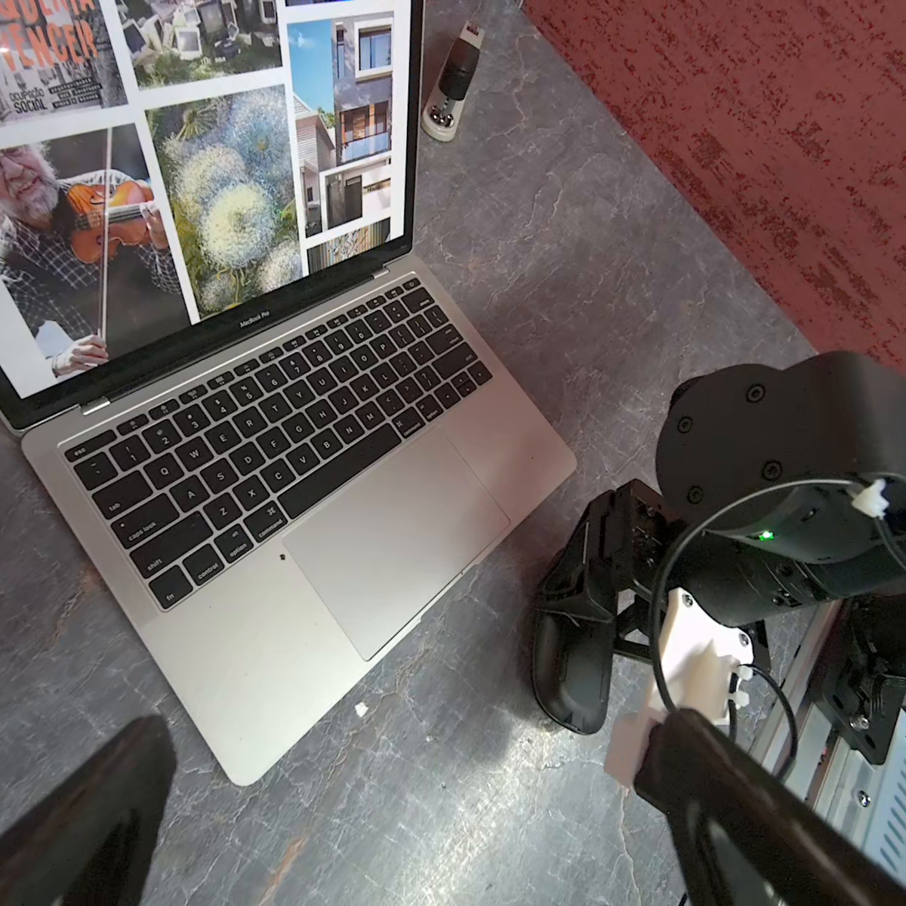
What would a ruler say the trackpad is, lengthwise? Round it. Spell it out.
Thirteen centimetres.
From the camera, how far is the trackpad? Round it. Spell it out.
Thirty-three centimetres.
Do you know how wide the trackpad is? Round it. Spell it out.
Eight centimetres.
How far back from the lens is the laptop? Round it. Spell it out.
Twenty-five centimetres.
